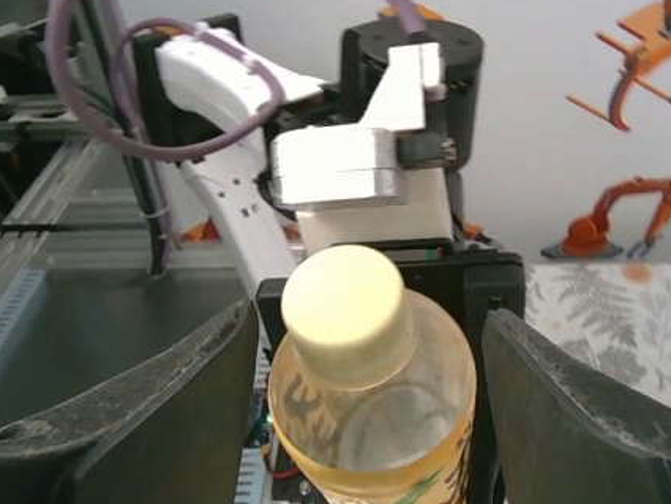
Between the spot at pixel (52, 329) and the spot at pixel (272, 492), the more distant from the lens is the spot at pixel (52, 329).
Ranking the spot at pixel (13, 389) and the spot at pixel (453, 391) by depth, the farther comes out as the spot at pixel (13, 389).
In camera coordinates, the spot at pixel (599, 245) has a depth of 917 millimetres.
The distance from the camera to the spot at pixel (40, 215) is 1047 millimetres.
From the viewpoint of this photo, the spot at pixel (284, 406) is 169 millimetres away.
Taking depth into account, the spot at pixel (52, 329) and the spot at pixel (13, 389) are 97 millimetres apart.
